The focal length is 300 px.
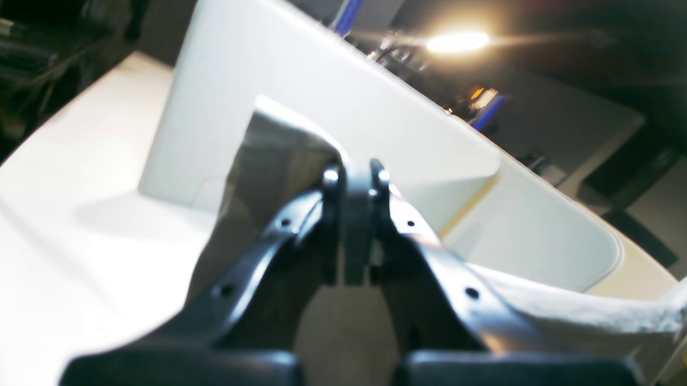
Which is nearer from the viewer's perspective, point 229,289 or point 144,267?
point 229,289

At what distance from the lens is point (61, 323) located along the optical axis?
0.382m

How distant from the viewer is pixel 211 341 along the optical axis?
0.051 metres

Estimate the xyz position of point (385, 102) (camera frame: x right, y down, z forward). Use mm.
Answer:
(83, -181, 598)

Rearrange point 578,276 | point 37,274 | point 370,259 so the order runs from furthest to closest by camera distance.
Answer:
point 578,276
point 37,274
point 370,259

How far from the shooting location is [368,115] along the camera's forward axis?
609 millimetres

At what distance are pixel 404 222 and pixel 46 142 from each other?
2.807 feet

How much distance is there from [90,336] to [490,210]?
0.846 metres

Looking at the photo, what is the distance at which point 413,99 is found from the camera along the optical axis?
0.607 metres

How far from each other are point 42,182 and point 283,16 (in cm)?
52.7

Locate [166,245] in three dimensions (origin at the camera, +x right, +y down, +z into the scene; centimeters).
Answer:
(-33.3, 9.8, 56.7)

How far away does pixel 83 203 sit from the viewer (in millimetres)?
552

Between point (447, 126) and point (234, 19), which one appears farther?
point (447, 126)

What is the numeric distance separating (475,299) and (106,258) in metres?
0.596

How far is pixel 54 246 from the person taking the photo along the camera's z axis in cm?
45.9

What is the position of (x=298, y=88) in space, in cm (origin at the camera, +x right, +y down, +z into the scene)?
(-8.1, -19.0, 54.9)

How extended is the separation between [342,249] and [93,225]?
608mm

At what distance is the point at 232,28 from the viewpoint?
1.550ft

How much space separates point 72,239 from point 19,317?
148mm

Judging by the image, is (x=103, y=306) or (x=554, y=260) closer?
(x=103, y=306)

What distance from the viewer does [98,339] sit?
15.22 inches

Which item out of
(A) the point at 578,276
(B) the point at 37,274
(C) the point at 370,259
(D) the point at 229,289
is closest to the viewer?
(D) the point at 229,289

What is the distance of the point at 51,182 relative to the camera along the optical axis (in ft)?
1.835
